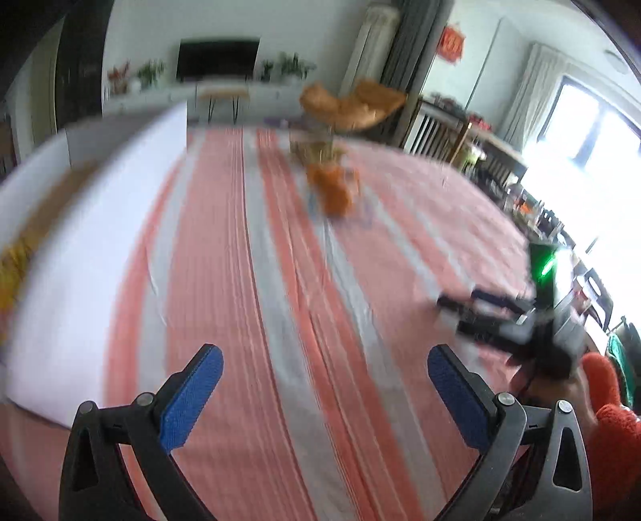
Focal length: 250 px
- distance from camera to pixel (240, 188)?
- I'd say 324 millimetres.
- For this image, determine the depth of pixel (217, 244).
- Estimated at 246 millimetres.
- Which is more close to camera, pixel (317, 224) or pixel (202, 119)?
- It's pixel (317, 224).
